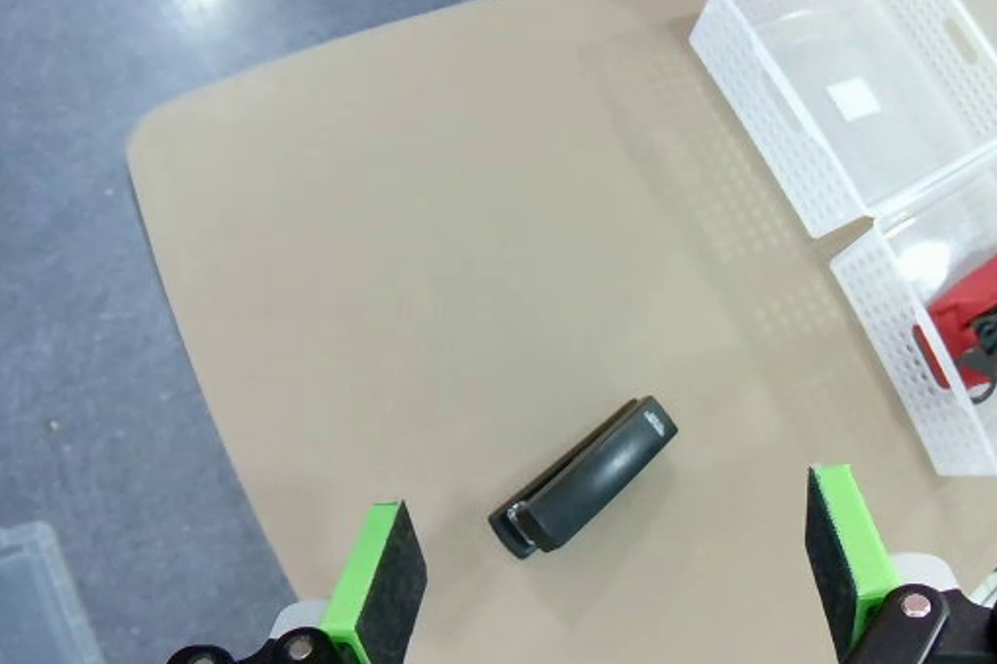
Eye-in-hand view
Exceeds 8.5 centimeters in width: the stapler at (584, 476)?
no
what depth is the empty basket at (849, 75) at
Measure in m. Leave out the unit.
0.595
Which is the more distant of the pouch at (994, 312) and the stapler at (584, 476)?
pouch
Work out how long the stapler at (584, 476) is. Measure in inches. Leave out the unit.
4.8
